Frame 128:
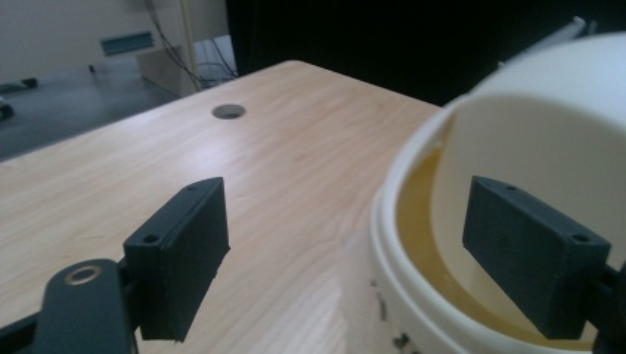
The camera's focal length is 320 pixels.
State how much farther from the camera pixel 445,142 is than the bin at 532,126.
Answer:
Approximately 0.038 meters.
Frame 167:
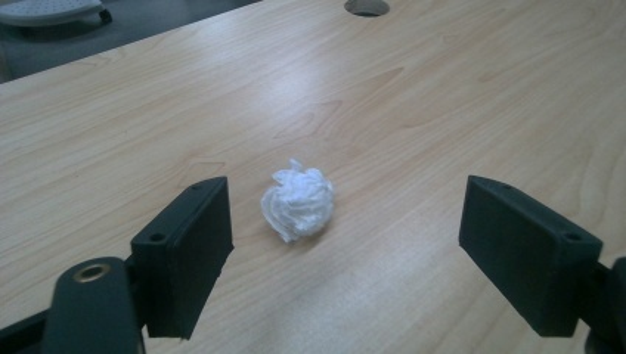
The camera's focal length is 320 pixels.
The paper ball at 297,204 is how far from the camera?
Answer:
Approximately 0.154 meters.
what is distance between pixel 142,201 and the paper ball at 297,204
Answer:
Approximately 0.098 meters.
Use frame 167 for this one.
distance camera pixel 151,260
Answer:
Approximately 0.065 meters.
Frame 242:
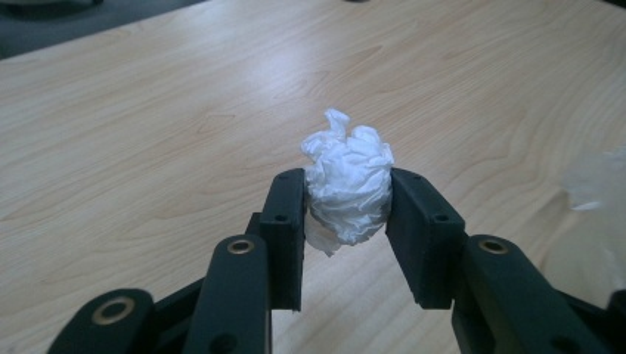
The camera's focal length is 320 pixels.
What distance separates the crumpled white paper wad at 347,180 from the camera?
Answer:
Approximately 0.095 meters.
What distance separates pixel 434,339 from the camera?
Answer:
Approximately 0.161 meters.
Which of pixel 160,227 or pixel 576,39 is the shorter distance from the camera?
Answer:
Pixel 160,227.
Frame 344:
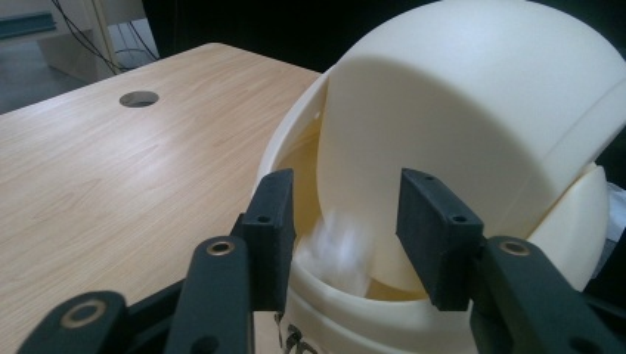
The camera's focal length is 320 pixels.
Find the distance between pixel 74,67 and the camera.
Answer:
Approximately 1.604 meters.
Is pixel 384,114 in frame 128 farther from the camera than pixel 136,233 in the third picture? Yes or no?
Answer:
Yes.
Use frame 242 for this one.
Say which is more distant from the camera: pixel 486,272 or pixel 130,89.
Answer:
Pixel 130,89.
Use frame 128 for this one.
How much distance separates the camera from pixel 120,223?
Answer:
Approximately 0.301 meters.
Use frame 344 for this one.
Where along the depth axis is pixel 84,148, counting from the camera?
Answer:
Approximately 0.353 meters.
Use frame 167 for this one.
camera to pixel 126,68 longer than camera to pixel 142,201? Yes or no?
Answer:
Yes.
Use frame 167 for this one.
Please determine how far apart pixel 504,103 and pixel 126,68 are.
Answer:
Approximately 0.311 meters.
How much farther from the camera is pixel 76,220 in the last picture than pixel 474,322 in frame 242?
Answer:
0.210 meters.
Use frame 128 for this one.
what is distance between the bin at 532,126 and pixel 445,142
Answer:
Approximately 0.041 meters.
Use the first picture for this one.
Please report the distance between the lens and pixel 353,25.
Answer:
Approximately 1.132 meters.
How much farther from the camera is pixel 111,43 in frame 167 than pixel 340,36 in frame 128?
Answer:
0.251 meters.
